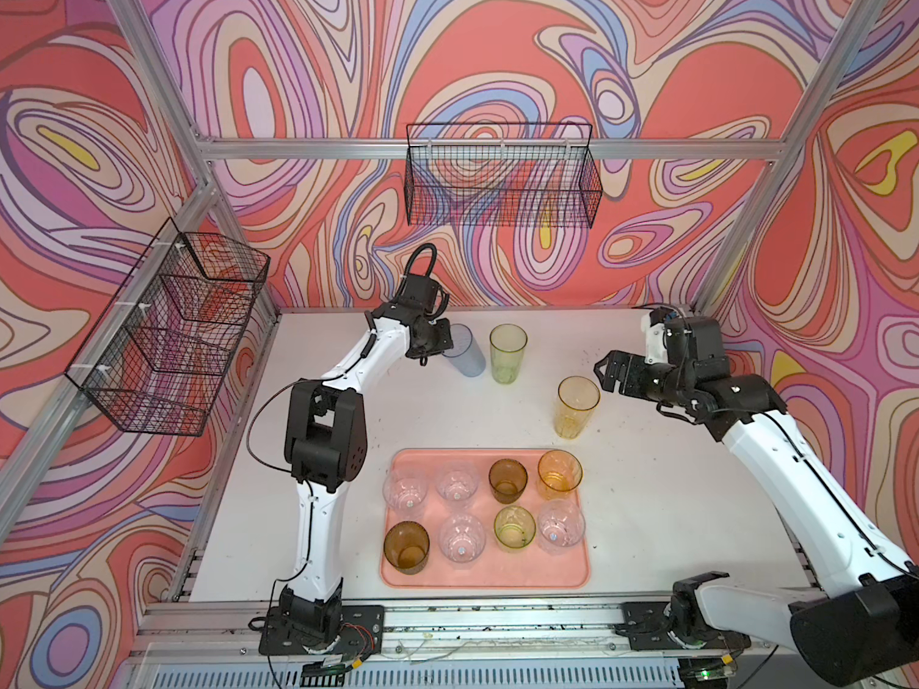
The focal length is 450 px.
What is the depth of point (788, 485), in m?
0.460
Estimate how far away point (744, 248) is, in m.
1.081
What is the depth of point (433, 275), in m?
1.191
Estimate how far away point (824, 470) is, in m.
0.463
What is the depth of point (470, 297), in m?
1.252
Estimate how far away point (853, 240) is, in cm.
76.9
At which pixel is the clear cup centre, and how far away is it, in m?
(562, 526), 0.853 m
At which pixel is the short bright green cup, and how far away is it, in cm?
(514, 521), 84.6 cm
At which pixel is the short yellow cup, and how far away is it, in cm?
(559, 473), 91.7 cm
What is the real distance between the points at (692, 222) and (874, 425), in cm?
56.3
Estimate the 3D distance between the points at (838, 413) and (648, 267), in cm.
52.8
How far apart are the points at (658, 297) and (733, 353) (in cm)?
24.6
